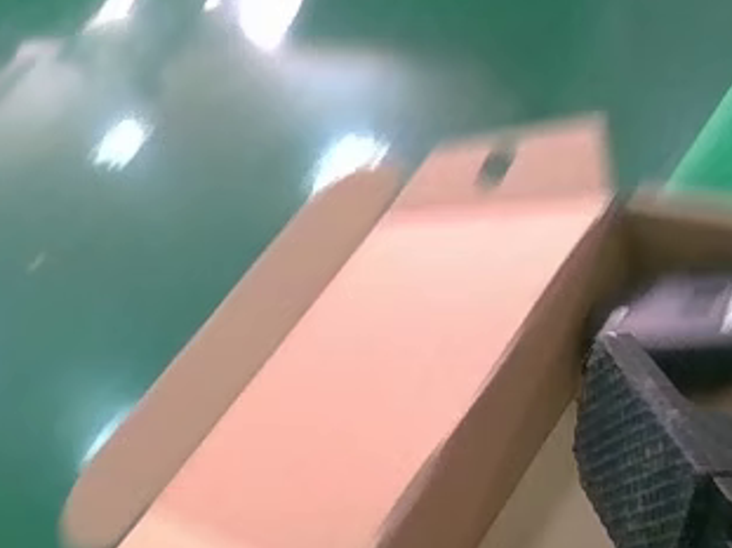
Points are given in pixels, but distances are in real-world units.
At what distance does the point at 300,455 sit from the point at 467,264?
0.138 metres

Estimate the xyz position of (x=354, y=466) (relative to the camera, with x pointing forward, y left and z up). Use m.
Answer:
(0.486, 0.007, -0.091)

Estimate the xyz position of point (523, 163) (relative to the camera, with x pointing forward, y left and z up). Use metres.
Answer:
(0.605, -0.086, 0.062)

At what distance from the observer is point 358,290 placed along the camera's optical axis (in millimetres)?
616

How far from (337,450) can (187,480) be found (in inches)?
4.21

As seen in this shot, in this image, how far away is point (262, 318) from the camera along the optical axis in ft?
2.089

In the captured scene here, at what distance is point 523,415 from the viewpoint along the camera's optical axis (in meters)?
0.492

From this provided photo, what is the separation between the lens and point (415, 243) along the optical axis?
621mm

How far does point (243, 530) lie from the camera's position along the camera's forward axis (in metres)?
0.493

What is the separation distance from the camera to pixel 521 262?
1.763ft

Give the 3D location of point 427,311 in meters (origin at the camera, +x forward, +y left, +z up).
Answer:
(0.555, -0.030, -0.020)

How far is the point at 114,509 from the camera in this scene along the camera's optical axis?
56.6cm

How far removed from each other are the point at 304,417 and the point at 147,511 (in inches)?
4.19

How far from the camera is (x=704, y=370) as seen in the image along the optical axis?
0.484 m

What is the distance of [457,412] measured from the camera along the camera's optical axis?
0.473 meters
